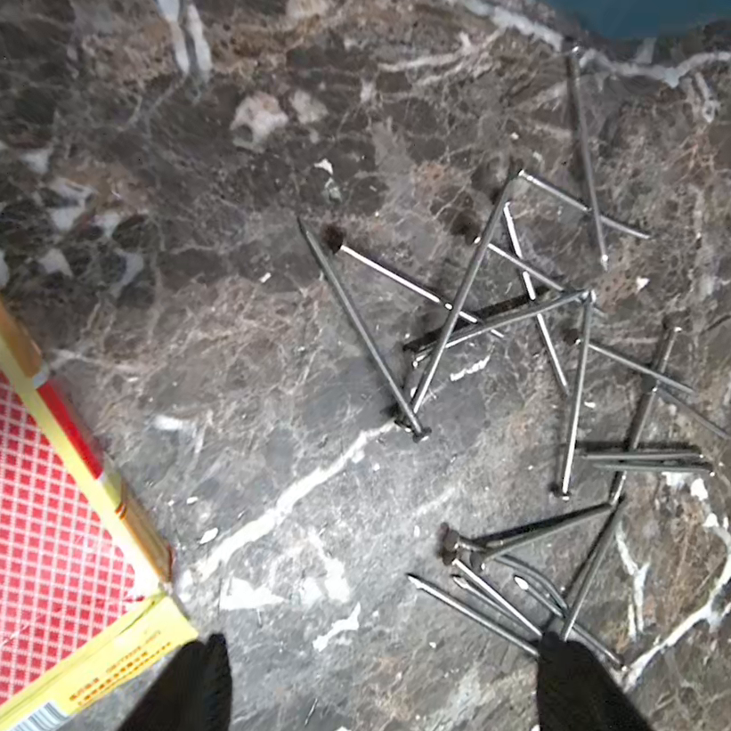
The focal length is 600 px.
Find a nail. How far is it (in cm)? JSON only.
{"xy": [340, 293], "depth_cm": 18.2}
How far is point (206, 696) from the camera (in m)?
0.08
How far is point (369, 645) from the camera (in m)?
0.20
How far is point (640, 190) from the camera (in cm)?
23.7
